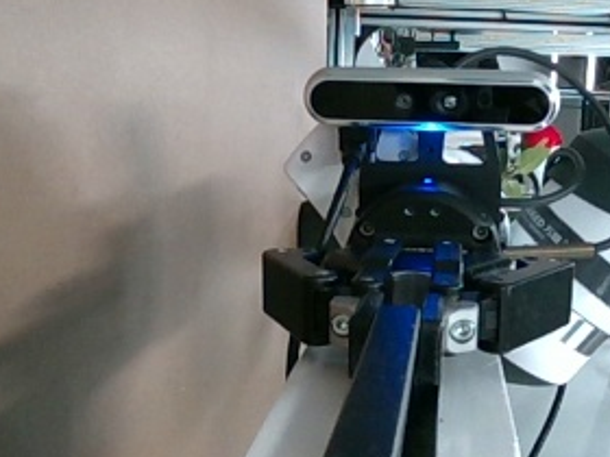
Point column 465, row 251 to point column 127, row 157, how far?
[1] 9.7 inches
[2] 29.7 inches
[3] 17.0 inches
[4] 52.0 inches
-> 1
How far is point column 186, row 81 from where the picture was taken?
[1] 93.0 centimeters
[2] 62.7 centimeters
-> 2
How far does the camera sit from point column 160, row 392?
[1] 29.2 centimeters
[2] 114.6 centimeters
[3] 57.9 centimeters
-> 3
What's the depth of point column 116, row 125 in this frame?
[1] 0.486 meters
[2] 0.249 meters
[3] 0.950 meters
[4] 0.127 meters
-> 1
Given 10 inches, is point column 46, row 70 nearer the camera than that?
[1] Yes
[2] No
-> 2
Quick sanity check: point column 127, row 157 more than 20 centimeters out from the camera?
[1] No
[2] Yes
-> 2
